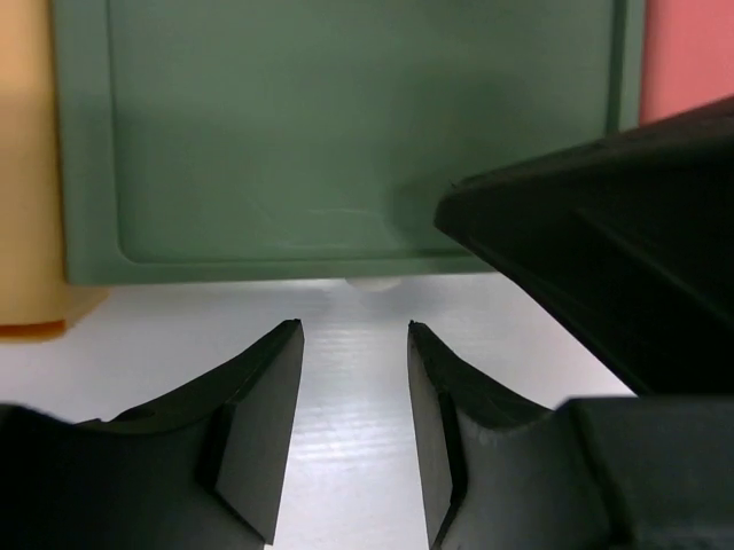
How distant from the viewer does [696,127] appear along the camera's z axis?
8.1 centimetres

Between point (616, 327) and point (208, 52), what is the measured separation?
124 millimetres

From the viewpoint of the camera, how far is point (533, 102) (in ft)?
0.497

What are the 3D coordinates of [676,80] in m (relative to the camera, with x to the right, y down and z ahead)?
(0.114, -0.073, 0.167)

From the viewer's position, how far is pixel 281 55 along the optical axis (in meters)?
0.126

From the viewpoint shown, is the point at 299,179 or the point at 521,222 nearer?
the point at 521,222

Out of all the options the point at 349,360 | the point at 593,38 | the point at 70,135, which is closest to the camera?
the point at 70,135

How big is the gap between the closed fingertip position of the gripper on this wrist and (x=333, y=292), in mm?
63

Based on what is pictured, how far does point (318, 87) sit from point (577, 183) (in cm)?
7.7

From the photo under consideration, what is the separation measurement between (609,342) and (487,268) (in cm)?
5.6

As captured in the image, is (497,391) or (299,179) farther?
(299,179)

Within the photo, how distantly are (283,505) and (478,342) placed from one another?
0.126 metres

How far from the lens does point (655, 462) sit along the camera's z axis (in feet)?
0.102

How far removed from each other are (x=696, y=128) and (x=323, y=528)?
0.730ft

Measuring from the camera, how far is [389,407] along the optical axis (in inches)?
8.87

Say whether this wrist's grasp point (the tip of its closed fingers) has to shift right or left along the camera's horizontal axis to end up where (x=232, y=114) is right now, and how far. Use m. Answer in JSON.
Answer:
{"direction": "left", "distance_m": 0.031}

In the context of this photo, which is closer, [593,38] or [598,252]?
[598,252]

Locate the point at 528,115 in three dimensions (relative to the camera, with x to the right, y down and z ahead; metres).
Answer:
(0.053, -0.054, 0.151)

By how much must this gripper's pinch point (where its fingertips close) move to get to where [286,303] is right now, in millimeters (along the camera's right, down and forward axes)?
(-32, -6, 55)

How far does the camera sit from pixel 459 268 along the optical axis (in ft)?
0.487

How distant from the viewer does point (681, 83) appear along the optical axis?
168mm

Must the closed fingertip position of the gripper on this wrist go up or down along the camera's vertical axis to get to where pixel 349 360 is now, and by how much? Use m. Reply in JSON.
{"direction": "down", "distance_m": 0.022}

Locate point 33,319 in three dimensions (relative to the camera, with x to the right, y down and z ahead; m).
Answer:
(-0.084, 0.011, 0.111)

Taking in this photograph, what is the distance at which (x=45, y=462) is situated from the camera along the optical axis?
3.8cm

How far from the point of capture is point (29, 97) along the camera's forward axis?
0.350 feet

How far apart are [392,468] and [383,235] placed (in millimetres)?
143

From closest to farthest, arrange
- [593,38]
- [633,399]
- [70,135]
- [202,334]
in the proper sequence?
[633,399] → [70,135] → [593,38] → [202,334]
